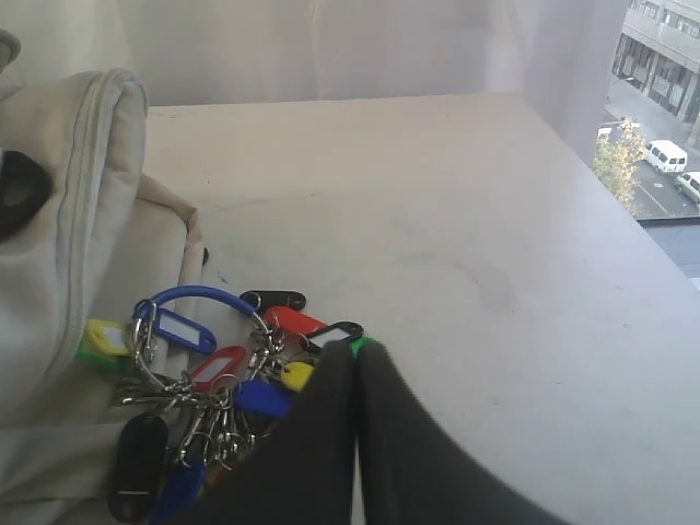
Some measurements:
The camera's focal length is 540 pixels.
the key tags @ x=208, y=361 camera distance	33.9 centimeters
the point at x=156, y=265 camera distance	37.2 centimeters
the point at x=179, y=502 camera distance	25.6 centimeters
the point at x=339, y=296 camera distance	39.0 centimeters
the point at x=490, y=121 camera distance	63.8 centimeters
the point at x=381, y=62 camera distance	75.2 centimeters
